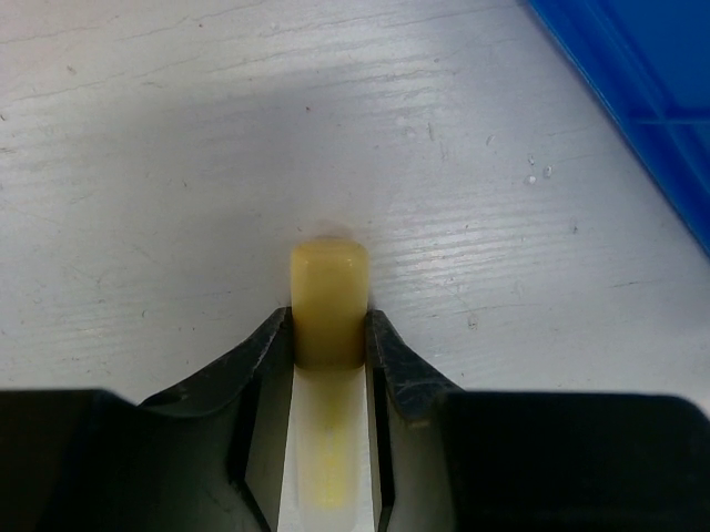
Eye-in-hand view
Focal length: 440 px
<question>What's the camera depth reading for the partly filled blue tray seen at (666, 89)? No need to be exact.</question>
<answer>108mm</answer>
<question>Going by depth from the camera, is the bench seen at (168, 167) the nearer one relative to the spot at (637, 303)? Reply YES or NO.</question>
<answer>YES</answer>
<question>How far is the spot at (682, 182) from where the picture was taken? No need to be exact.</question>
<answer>132mm</answer>
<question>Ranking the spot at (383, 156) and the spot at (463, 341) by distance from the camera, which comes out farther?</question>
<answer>the spot at (463, 341)</answer>
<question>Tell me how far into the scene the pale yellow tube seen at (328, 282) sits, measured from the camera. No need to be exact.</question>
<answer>129mm</answer>
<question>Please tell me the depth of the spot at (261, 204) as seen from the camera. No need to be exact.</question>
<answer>137mm</answer>
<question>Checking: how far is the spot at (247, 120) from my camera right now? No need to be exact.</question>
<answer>129mm</answer>
